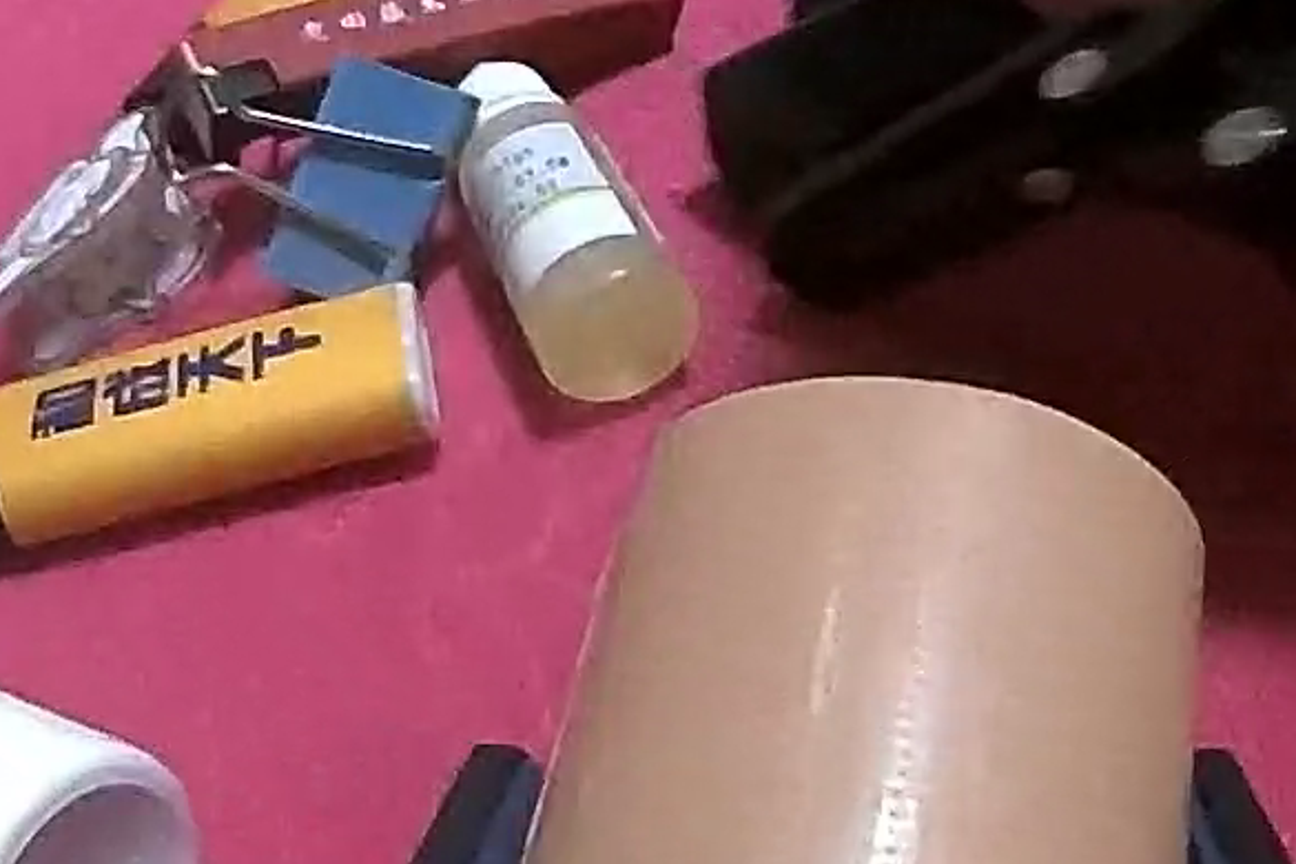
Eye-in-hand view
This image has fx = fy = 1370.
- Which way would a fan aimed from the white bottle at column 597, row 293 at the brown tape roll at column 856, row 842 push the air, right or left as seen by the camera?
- right
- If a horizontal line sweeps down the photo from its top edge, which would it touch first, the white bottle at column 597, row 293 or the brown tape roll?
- the white bottle
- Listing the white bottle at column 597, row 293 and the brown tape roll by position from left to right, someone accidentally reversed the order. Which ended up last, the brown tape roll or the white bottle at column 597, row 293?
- the white bottle
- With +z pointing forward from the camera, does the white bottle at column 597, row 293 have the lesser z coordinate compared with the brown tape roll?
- no
